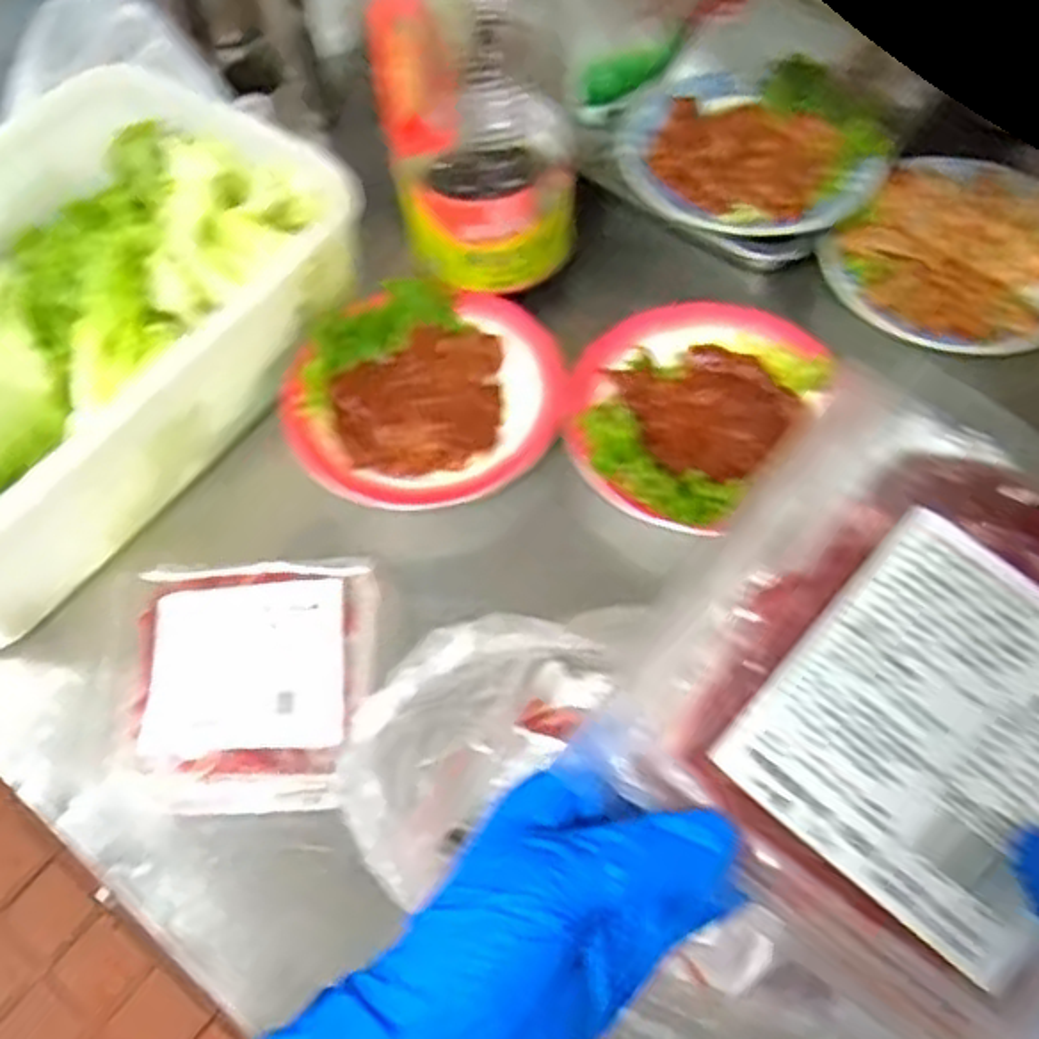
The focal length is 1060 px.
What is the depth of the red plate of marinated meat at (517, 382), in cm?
65.9
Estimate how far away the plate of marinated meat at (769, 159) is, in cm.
70.8
